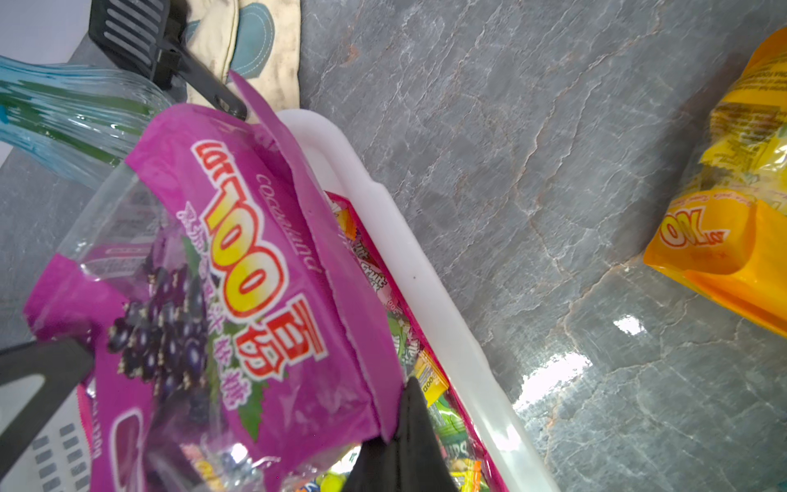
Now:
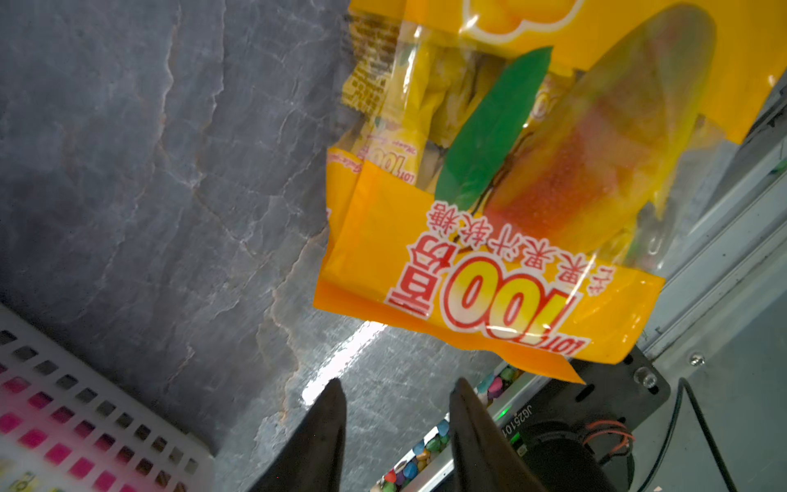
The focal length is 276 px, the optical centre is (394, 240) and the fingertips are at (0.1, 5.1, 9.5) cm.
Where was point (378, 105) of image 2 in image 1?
[750, 164]
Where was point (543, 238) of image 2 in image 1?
out of view
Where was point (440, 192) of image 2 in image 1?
out of view
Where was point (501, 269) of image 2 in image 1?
out of view
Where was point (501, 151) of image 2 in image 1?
out of view
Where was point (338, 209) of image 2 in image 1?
[739, 230]
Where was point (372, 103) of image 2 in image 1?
[743, 162]
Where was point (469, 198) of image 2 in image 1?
out of view
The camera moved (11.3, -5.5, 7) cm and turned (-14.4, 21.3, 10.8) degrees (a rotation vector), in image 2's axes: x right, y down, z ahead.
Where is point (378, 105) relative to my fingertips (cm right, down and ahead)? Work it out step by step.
In image 1: (750, 164)
Lens distortion: small
With the camera's turn undone = (750, 164) rotated by (14.4, -21.3, -10.8) degrees = (561, 73)
Parallax in x = 561 − 378 = 183 px
Pixels from centre = 561 − 394 = 167 px
Depth = (focal length × move right − pixels from centre × move ahead) ÷ parallax = (276 × 11.3 − 167 × 7) ÷ 183 = (3118.8 − 1169) ÷ 183 = 1949.8 ÷ 183 = 10.7 cm
Right of the camera ≈ -0.6 cm
Down from the camera ≈ -4.9 cm
From the fingertips = (right, down, depth) − fingertips = (-0.6, -4.9, 10.7) − (0.1, 5.1, 9.5) = (-0.7, -10.0, 1.2) cm
If I closed now, would that point be between the fingertips? no
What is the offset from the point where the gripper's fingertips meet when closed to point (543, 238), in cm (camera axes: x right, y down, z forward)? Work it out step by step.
In image 1: out of view, so can't triangulate
Estimated depth ≈ 9.8 cm
Right of the camera = (x − centre x) × depth ÷ focal length = (543 − 394) × 9.8 ÷ 276 = 5.3 cm
Down from the camera = (y − centre y) × depth ÷ focal length = (238 − 240) × 9.8 ÷ 276 = -0.1 cm
From the fingertips = (right, down, depth) − fingertips = (5.3, -0.1, 9.8) − (0.1, 5.1, 9.5) = (5.2, -5.2, 0.3) cm
If I closed now, would that point be between the fingertips? no
